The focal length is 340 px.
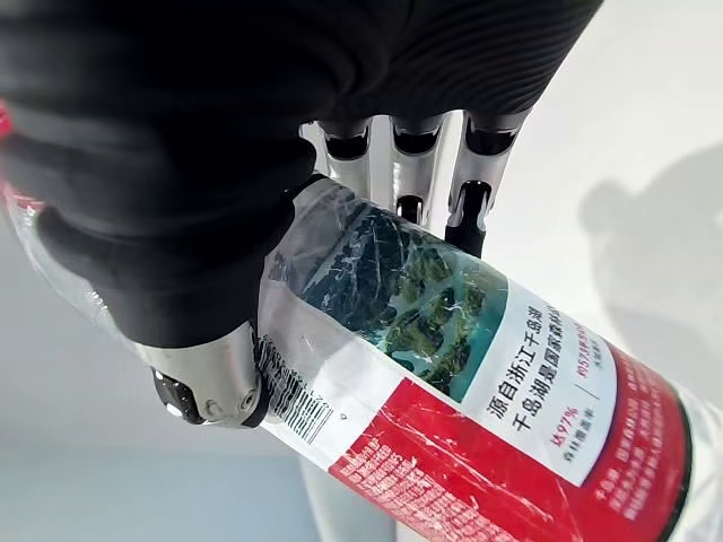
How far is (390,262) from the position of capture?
9.2cm

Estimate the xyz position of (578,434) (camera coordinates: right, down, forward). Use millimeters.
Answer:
(55, 36, 82)

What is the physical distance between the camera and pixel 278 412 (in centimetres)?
9.3

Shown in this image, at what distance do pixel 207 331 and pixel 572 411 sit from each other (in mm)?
87

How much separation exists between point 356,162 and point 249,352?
0.311 ft

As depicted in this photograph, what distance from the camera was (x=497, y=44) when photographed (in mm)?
61

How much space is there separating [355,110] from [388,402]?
69mm

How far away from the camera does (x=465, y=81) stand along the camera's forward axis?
0.233 feet

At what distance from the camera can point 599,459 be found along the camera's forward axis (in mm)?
79

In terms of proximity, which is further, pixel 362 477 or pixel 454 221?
pixel 454 221

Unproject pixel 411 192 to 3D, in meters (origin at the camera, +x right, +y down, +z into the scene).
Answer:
(0.027, -0.040, 0.152)

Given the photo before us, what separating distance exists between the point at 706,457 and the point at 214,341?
0.129 metres

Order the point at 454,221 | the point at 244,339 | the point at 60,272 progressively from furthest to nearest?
the point at 454,221, the point at 60,272, the point at 244,339

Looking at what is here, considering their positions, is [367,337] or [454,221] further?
[454,221]

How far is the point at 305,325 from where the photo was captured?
0.088 meters

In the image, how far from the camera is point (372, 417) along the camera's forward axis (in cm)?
8.3

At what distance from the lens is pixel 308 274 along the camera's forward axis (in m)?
0.091

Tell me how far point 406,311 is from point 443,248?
25mm

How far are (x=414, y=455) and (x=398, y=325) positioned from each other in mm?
31

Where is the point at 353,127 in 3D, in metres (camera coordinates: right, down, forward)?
(0.001, -0.056, 0.123)

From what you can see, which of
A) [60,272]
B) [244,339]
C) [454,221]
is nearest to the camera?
[244,339]

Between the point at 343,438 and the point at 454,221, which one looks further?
the point at 454,221

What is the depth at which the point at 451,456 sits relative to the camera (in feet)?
0.259
